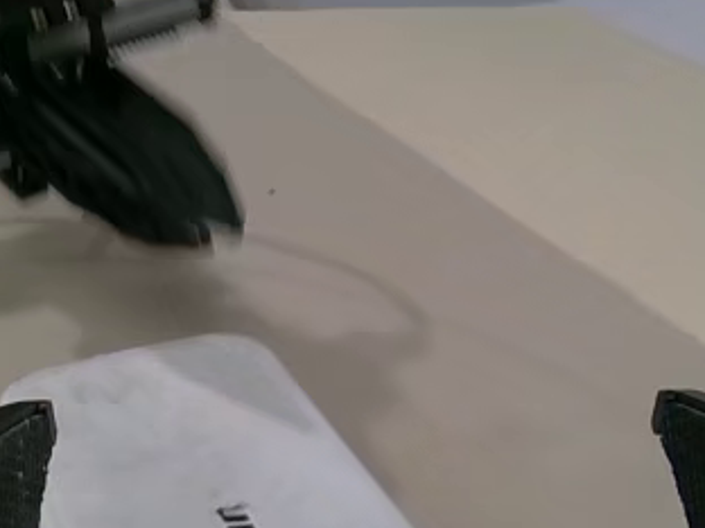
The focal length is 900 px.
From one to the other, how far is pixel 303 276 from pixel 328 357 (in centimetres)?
6.1

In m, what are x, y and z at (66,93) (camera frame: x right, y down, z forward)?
(-0.081, -0.048, 0.251)

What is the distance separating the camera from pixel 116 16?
262 mm

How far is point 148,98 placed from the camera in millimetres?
267

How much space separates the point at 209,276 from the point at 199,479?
14.7cm

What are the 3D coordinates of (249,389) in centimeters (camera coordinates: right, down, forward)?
(-3.3, 4.0, 27.9)

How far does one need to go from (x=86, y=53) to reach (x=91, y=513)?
0.431 ft

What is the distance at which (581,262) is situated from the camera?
1.448 feet

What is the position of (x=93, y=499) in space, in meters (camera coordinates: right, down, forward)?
(-0.068, 0.062, 0.222)

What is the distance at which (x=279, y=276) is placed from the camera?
38.1 centimetres

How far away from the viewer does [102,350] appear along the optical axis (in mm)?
313

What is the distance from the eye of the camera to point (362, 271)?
1.309ft

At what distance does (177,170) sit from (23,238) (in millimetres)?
156

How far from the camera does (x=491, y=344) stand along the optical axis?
36.3 cm

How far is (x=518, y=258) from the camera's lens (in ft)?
1.430

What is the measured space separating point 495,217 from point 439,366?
0.151m

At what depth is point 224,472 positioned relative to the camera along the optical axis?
0.780ft
